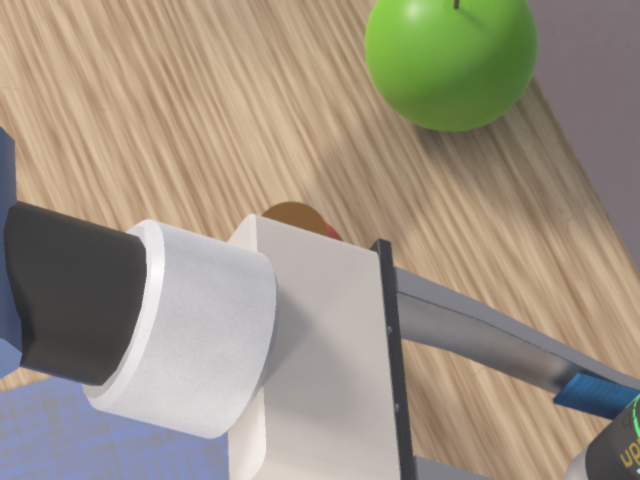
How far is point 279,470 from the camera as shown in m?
0.65

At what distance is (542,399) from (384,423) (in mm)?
244

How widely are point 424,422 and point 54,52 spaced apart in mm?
255

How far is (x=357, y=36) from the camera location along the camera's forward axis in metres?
0.97

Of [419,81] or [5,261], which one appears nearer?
[5,261]

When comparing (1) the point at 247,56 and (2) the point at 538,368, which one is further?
(1) the point at 247,56

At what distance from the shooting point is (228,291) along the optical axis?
2.138ft

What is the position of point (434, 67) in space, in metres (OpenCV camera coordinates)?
(0.051, -0.077, 0.896)

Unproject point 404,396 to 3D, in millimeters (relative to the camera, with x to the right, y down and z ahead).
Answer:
(29, 54, 692)

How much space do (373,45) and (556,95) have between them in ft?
2.64

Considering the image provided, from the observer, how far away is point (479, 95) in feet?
2.96

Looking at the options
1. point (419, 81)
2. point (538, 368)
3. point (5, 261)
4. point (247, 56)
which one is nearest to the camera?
point (5, 261)

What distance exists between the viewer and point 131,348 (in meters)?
0.64

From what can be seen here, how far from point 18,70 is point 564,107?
0.81 metres

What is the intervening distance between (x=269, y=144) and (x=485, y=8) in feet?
0.41

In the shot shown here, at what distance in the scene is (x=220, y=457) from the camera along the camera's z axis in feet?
2.94

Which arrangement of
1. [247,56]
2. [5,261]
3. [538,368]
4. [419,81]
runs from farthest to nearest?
[247,56] > [419,81] > [538,368] > [5,261]

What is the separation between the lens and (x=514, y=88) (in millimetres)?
912

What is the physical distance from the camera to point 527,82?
923mm

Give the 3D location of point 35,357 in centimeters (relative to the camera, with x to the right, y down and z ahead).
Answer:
(-9.1, 3.7, 64.2)

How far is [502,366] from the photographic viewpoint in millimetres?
754

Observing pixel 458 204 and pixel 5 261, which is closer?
pixel 5 261

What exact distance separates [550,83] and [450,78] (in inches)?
32.32
